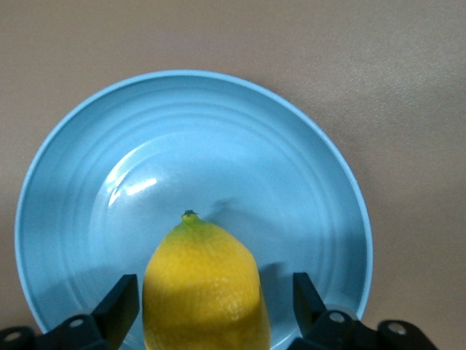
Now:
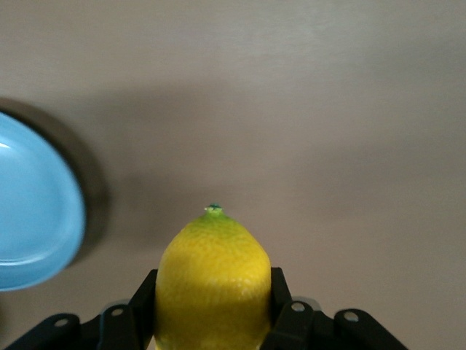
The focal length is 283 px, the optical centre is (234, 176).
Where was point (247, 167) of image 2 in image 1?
out of view
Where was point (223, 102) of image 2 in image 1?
out of view
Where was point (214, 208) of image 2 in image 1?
moved
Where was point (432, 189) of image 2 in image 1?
out of view
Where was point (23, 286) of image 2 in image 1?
out of view
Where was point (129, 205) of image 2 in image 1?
[420, 248]
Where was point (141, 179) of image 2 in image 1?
[445, 195]
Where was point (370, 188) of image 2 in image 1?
out of view
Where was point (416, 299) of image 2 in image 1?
out of view
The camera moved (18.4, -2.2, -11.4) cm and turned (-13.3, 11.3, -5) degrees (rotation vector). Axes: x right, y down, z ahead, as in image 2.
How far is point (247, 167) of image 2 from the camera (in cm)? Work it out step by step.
Match in image 1: out of view, so can't triangulate
Depth by eye ≈ 29.6 cm
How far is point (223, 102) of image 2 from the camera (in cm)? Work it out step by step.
Match in image 1: out of view, so can't triangulate
Depth by eye ≈ 27.3 cm
